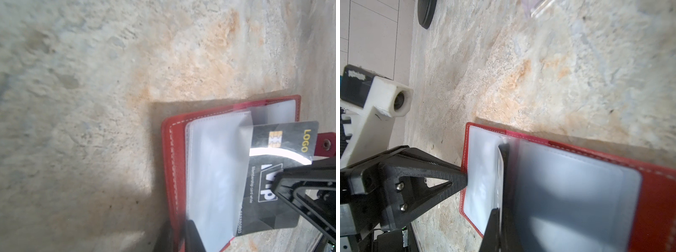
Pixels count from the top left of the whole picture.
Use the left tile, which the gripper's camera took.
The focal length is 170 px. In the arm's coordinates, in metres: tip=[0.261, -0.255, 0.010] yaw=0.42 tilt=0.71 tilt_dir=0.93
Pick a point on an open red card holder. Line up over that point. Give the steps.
Open red card holder: at (174, 168)
Spot straight below the gripper: (174, 226)
Offset right in the image ≈ -0.003 m
Offset up in the image ≈ 0.034 m
Image right, in the arm's axes = (cos(yaw), sin(yaw)) = (cos(0.42), sin(0.42)) = (0.913, 0.408)
Image up, in the arm's axes = (-sin(yaw), cos(yaw)) = (-0.408, 0.913)
Move = offset right × image right + offset up × image up = -0.003 × (0.913, 0.408) + 0.034 × (-0.408, 0.913) = (-0.017, 0.030) m
Target = tip + move = (0.261, -0.255) + (-0.017, 0.030) = (0.244, -0.225) m
Distance to move = √((-0.017)² + 0.030²) = 0.034 m
Lined up before the move (within 0.02 m)? 0.034 ≥ 0.02, so no
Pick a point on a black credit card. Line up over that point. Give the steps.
Black credit card: at (283, 139)
Spot straight below the gripper: (174, 226)
Offset right in the image ≈ 0.077 m
Offset up in the image ≈ 0.041 m
Image right, in the arm's axes = (cos(yaw), sin(yaw)) = (cos(0.42), sin(0.42)) = (0.913, 0.408)
Image up, in the arm's axes = (-sin(yaw), cos(yaw)) = (-0.408, 0.913)
Move = offset right × image right + offset up × image up = 0.077 × (0.913, 0.408) + 0.041 × (-0.408, 0.913) = (0.054, 0.069) m
Target = tip + move = (0.261, -0.255) + (0.054, 0.069) = (0.315, -0.186) m
Distance to move = √(0.054² + 0.069²) = 0.088 m
Lined up before the move (within 0.02 m)? 0.088 ≥ 0.02, so no
